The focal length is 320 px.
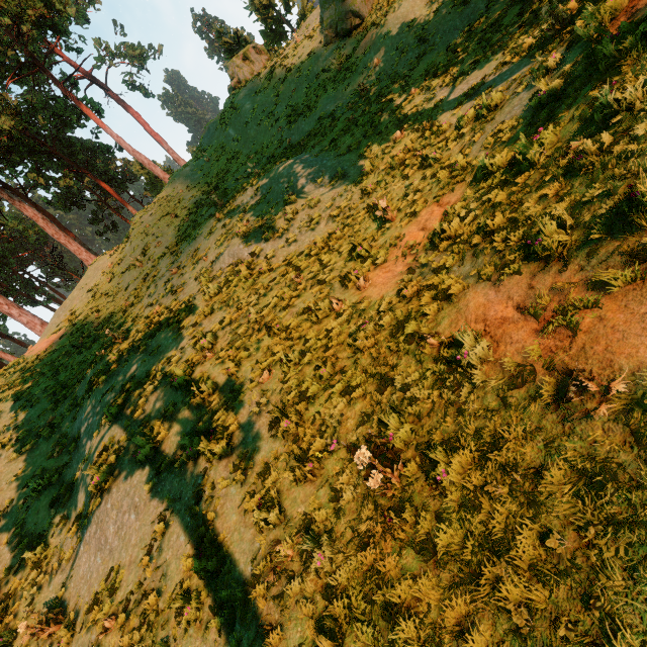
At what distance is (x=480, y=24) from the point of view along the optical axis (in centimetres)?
1312

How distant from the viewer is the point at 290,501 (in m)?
5.06

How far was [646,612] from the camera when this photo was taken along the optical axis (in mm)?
2047

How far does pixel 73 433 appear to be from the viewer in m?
11.3

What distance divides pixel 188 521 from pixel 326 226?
940 cm

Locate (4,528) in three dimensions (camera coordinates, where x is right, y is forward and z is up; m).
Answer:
(-9.74, 9.88, -6.25)

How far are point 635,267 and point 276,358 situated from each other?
6.19 meters

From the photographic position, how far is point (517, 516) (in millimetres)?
2938

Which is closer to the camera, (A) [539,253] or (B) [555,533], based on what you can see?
(B) [555,533]

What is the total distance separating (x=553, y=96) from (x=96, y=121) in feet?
127

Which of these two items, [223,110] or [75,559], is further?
[223,110]

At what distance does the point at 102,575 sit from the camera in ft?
22.4

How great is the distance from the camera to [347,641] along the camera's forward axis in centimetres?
343

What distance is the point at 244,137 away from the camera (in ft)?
78.5

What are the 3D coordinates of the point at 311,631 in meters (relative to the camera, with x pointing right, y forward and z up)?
(-0.13, 3.73, -3.55)

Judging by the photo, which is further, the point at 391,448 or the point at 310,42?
the point at 310,42

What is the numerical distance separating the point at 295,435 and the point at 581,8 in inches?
470

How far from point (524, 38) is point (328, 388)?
1281 centimetres

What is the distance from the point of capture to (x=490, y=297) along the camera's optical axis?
4770 mm

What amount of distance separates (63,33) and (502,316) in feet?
158

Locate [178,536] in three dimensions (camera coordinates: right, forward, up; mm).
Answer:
(-2689, 5996, -3944)

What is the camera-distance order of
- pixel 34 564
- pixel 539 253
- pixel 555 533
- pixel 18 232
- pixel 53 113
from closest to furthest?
pixel 555 533 → pixel 539 253 → pixel 34 564 → pixel 53 113 → pixel 18 232

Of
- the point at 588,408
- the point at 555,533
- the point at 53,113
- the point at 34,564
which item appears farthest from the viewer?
the point at 53,113
